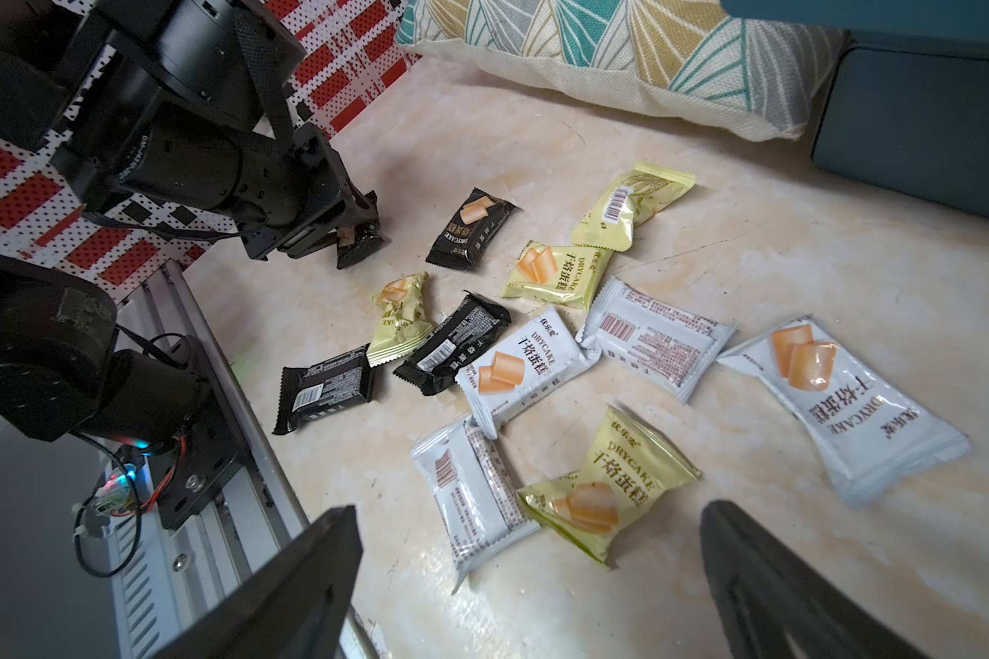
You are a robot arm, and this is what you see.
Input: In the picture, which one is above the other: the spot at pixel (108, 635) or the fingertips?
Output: The fingertips appear above the spot at pixel (108, 635) in the picture.
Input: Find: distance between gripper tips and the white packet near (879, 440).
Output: Something like 17 cm.
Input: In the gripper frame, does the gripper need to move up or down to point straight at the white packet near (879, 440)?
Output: Move the gripper down.
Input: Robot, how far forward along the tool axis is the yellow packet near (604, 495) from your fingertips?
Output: 6 cm.
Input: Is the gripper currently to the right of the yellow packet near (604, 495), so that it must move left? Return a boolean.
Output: false
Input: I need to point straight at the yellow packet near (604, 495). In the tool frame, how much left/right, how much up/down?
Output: Shift 4 cm right and 5 cm down.
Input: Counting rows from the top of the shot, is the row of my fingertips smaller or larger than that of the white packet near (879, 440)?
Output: The row number is larger for the fingertips.
